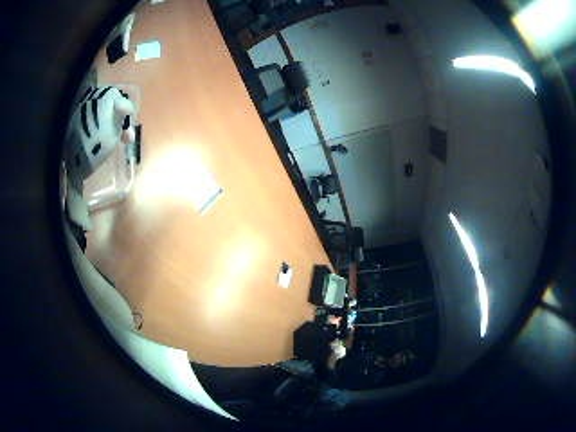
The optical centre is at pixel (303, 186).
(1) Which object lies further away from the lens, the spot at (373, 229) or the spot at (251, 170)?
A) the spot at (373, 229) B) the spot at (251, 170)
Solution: A
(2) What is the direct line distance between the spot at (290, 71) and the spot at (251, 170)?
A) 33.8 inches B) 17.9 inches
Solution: A
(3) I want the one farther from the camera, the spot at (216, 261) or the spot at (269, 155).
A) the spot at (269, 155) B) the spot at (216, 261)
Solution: A
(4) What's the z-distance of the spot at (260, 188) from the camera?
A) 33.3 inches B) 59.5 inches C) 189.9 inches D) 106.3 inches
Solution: A
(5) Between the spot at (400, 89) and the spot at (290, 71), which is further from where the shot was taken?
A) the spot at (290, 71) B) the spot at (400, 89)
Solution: B
